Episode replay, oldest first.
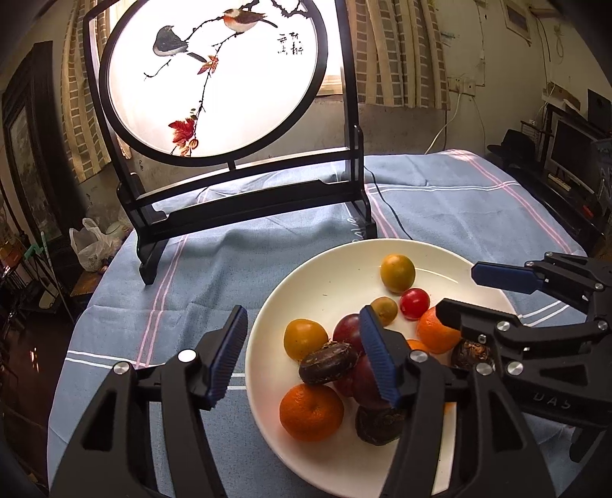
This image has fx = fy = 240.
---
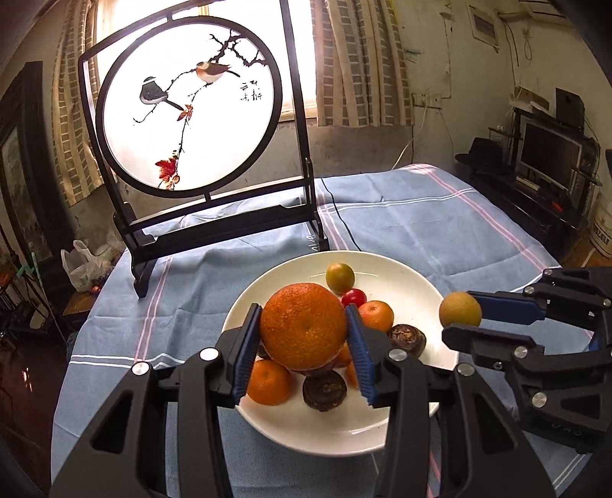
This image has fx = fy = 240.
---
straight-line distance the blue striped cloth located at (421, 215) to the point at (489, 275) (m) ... 0.197
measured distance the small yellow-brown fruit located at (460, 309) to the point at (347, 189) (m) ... 0.487
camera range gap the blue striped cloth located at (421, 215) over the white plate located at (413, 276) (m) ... 0.163
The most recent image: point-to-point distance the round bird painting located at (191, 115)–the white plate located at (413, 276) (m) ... 0.382
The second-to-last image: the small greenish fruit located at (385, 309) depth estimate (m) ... 0.196
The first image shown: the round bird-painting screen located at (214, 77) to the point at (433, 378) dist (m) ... 0.329
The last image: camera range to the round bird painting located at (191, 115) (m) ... 0.276
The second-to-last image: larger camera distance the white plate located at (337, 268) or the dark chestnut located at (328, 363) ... white plate
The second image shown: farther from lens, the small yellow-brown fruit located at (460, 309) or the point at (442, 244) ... point at (442, 244)
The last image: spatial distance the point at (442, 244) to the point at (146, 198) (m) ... 1.240
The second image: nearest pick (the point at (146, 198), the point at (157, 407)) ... point at (157, 407)
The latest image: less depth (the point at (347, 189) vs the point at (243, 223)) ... point at (243, 223)
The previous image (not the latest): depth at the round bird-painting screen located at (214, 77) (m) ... 0.210
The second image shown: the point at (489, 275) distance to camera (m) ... 0.285
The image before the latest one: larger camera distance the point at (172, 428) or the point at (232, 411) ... point at (232, 411)
